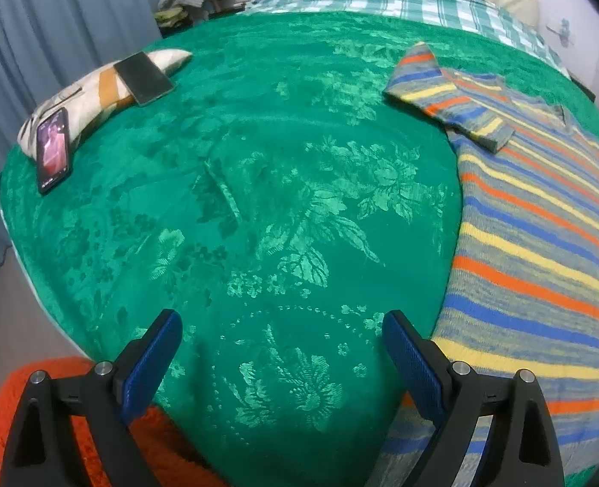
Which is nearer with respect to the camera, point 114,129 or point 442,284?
point 442,284

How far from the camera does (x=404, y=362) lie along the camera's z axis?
3.60 inches

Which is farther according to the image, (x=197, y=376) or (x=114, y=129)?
(x=114, y=129)

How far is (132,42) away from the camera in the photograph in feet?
3.404

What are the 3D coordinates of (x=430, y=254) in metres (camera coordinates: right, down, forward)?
(0.081, 0.007, 0.150)

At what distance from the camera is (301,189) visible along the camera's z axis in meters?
0.185

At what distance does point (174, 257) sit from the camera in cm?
16.4

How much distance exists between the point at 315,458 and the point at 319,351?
5.7 centimetres

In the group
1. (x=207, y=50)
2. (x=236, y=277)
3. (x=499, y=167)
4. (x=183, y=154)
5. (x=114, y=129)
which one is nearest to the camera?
(x=236, y=277)

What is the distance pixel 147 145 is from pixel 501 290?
1.165 feet

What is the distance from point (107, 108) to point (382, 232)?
46.6 centimetres

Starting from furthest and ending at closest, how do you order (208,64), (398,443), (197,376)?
(208,64)
(197,376)
(398,443)

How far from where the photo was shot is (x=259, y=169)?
201 millimetres

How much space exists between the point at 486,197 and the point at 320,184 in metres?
0.131

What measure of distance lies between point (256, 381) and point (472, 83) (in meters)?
0.456

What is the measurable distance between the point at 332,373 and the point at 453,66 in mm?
486

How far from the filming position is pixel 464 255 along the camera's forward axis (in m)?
0.145

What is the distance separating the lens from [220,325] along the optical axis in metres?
0.138

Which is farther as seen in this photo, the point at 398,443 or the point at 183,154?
the point at 183,154

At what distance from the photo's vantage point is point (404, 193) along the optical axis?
0.579 ft

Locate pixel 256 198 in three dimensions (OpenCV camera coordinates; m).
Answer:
(-0.030, -0.032, 0.185)

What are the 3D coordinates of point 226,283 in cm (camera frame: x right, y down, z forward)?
(-4.3, 2.4, 15.1)

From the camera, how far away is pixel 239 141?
0.742 feet
